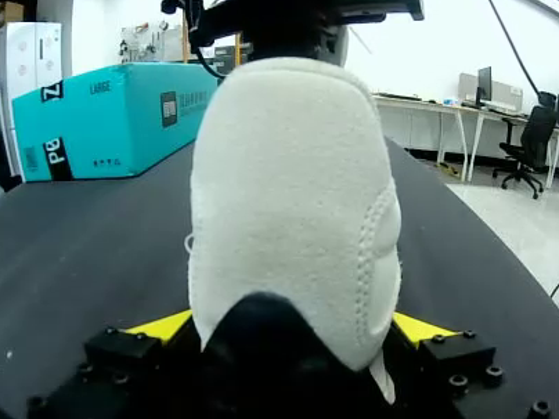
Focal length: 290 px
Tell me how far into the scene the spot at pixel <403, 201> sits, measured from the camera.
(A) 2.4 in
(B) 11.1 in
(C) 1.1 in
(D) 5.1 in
B
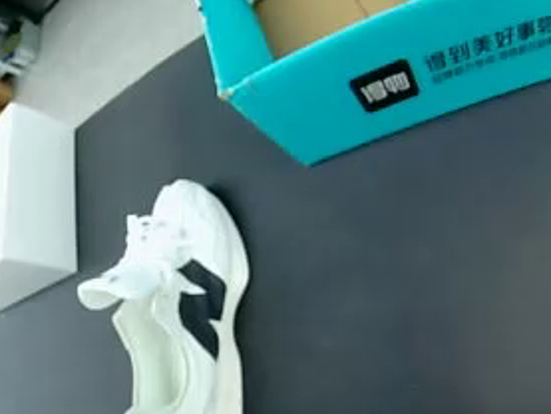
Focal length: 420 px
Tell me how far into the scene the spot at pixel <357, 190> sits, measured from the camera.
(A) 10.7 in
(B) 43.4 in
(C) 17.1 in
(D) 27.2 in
C
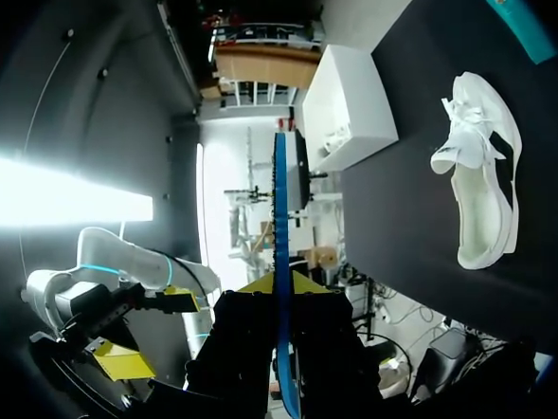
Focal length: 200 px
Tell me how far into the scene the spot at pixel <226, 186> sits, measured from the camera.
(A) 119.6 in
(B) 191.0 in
B
